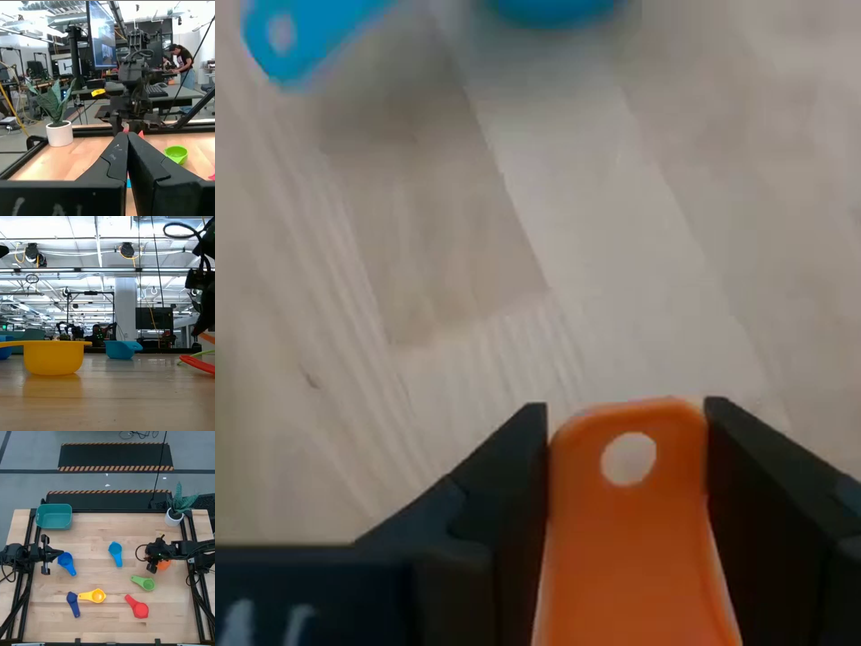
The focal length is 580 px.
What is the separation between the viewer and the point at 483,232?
0.560ft

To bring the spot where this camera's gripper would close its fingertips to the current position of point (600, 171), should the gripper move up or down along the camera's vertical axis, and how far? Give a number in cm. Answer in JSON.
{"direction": "up", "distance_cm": 6.5}

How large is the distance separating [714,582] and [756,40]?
6.57 inches

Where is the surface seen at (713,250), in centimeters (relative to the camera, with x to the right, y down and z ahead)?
(5.1, -2.1, 16.7)

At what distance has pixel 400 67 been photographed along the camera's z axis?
18.8 centimetres

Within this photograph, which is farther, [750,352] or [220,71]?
[220,71]

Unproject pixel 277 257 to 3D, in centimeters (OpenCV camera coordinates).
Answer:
(-7.5, -1.9, 17.1)

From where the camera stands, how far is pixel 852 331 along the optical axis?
0.159 metres

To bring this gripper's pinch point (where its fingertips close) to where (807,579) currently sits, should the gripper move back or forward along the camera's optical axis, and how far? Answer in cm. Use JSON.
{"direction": "back", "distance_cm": 4.7}

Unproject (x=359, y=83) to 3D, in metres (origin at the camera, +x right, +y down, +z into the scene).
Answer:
(-0.057, -0.076, 0.186)

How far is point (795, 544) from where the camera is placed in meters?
0.064

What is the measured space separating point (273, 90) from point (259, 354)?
0.283 ft

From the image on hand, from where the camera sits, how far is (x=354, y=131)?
0.182m

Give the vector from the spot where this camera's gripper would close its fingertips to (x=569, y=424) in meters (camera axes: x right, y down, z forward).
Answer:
(-0.009, -0.002, -0.009)

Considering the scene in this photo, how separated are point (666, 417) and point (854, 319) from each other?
0.298 ft

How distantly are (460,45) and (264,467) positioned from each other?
0.141m

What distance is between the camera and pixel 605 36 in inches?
7.43

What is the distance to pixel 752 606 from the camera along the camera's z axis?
7.6cm

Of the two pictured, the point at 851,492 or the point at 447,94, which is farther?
the point at 447,94

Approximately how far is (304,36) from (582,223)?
89 mm

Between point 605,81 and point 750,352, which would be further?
point 605,81

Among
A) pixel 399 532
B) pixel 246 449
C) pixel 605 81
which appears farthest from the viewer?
pixel 605 81

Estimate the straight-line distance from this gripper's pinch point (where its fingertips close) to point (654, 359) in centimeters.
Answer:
5.4

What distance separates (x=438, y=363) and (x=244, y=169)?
0.284ft

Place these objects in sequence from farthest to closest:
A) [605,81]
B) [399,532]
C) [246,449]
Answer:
[605,81] → [246,449] → [399,532]

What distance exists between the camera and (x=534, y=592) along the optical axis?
84 mm

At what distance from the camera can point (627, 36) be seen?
0.618ft
